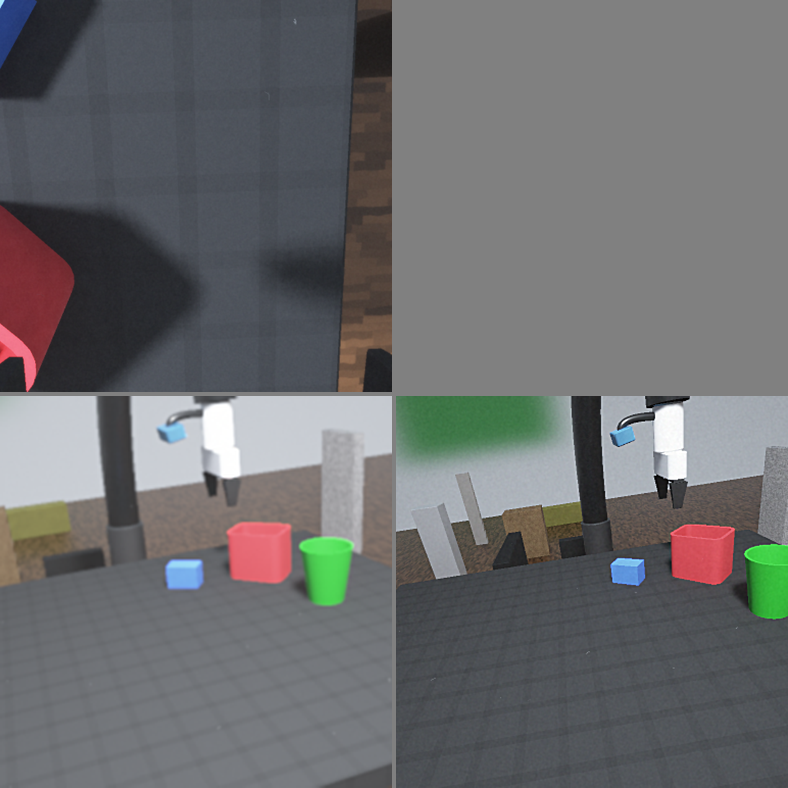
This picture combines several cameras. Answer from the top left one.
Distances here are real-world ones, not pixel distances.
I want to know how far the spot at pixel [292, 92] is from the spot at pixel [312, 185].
49 mm
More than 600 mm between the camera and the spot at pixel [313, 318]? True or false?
false
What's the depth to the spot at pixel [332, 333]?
265 mm
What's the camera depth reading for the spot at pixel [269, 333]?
262 mm
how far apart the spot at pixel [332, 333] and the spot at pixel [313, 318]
15 mm
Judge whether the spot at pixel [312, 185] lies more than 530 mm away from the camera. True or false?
false
